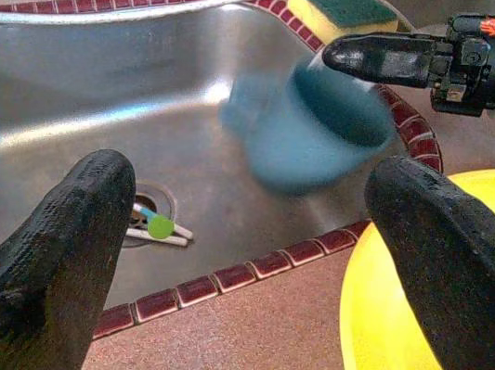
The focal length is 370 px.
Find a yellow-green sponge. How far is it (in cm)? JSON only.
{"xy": [334, 8], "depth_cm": 35.1}
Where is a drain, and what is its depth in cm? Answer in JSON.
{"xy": [150, 196], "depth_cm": 40.1}
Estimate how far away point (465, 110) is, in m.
0.225
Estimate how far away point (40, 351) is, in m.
0.058
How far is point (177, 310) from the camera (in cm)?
16.8
